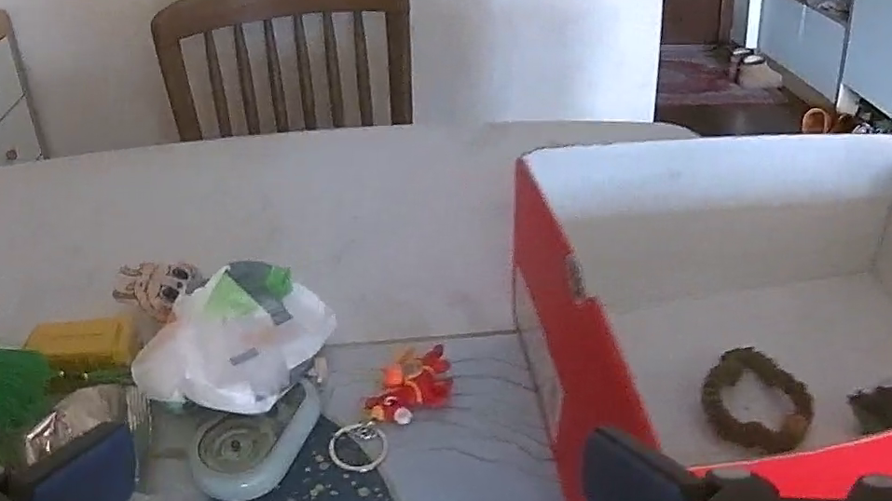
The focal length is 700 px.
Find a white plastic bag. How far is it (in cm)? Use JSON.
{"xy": [235, 346], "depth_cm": 33.0}
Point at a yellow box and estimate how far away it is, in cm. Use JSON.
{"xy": [85, 346], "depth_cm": 37.8}
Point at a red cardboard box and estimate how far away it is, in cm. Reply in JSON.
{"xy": [845, 258], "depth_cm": 39.3}
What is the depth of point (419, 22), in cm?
124.8
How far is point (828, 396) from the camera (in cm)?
32.5
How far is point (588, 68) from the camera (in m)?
1.307
